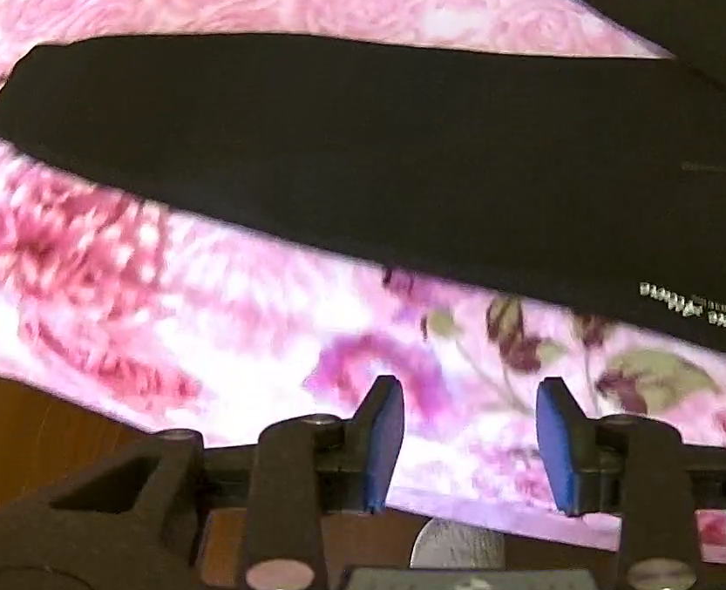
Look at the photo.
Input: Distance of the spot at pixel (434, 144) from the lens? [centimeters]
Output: 46.7 cm.
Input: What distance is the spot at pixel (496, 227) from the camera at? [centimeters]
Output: 43.5 cm.
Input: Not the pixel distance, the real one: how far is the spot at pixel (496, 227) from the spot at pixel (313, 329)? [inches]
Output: 5.5 in.
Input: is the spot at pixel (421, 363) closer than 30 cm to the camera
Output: No.
